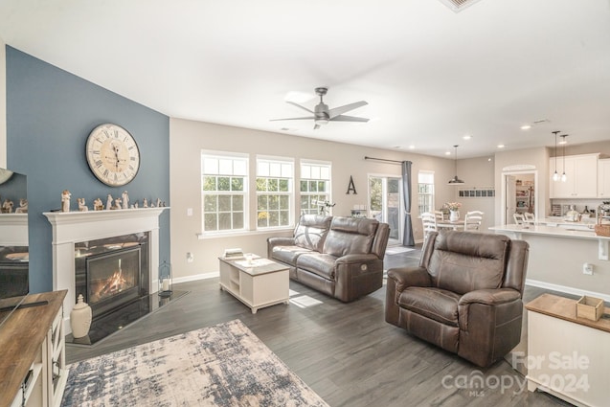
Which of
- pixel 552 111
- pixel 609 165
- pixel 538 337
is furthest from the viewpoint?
pixel 609 165

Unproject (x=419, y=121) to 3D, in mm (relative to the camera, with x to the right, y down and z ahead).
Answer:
(2020, -1449, 4930)

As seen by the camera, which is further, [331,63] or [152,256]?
[152,256]

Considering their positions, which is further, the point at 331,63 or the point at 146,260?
the point at 146,260

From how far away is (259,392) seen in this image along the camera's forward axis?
204 cm

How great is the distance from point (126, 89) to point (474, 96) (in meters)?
4.48

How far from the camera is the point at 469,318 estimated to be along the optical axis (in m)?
2.25

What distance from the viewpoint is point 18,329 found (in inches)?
60.8

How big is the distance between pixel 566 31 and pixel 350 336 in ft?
10.6

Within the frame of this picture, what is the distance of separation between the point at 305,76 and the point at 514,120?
398cm

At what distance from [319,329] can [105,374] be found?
1.90 meters

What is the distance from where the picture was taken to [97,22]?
2.14m

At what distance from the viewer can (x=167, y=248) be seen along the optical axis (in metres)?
4.54

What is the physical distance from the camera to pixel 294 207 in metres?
5.99

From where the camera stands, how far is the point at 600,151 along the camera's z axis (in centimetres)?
668

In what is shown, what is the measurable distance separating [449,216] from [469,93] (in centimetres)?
418

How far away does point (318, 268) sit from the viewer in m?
3.98

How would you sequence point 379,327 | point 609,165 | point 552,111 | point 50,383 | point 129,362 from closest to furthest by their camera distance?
point 50,383 → point 129,362 → point 379,327 → point 552,111 → point 609,165

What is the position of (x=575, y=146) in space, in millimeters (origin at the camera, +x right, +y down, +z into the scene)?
(6837, -1431, 7104)

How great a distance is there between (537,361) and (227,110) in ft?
14.5

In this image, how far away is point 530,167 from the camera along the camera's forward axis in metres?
7.27

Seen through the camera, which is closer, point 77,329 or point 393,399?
point 393,399

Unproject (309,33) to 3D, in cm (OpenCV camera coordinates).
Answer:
(4, -139, 228)
